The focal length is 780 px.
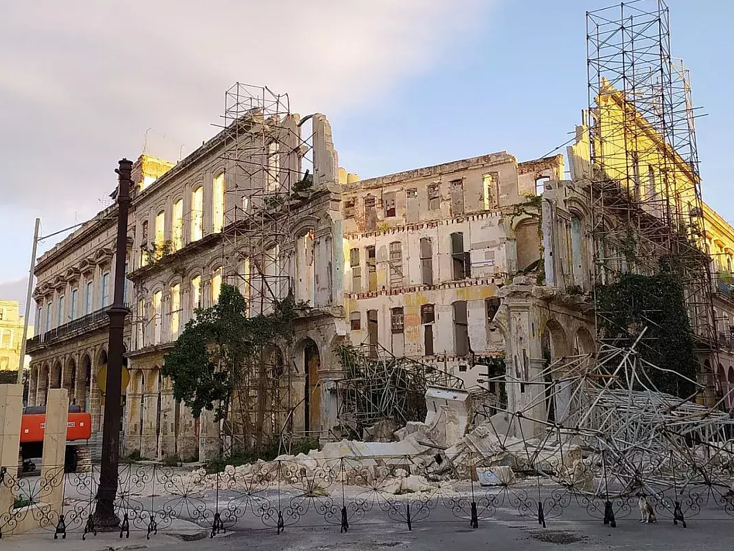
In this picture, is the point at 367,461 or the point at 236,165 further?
the point at 236,165

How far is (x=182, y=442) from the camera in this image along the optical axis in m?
33.0

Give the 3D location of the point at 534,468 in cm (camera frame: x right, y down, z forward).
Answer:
(393, 454, 1849)

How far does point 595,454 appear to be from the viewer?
48.3 feet

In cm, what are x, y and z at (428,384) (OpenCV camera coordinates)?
(201, 356, 2563)

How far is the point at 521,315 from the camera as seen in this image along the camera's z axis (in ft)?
86.6

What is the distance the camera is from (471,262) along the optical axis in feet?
131

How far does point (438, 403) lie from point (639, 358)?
8.17 meters

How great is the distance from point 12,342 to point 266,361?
56736mm

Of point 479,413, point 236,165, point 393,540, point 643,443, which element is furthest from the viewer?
point 236,165

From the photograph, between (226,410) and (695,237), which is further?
(695,237)

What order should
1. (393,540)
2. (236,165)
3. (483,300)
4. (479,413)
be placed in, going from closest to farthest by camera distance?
1. (393,540)
2. (479,413)
3. (236,165)
4. (483,300)

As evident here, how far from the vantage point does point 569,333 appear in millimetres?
29230

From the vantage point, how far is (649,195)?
118ft

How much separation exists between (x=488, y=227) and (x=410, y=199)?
4946 millimetres

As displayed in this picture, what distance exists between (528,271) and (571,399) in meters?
19.3

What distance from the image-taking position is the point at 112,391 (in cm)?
1202

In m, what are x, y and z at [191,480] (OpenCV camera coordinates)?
(-4.80, 5.59, 21.16)

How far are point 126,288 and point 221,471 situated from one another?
2212 cm

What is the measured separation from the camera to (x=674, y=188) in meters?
40.5

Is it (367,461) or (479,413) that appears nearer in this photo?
(367,461)

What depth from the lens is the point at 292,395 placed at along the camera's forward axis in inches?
1102

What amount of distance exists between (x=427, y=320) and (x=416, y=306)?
977 millimetres
